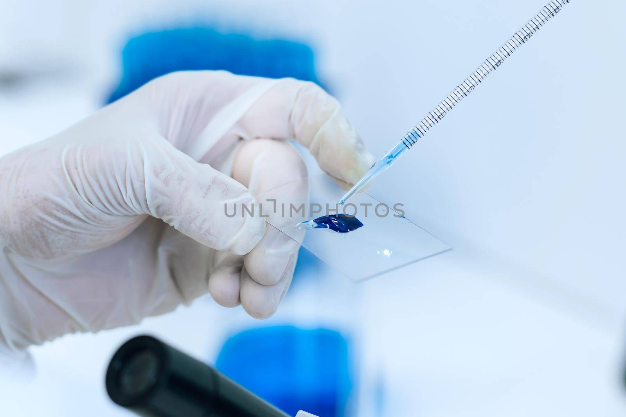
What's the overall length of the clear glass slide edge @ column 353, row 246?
About 7.9 cm, I think.
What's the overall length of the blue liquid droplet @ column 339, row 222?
About 2.0 cm, I think.
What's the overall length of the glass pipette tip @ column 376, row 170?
About 3.7 cm, I think.
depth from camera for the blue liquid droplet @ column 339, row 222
Around 25.4 cm.
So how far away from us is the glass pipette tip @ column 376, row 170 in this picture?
Roughly 26.1 cm.
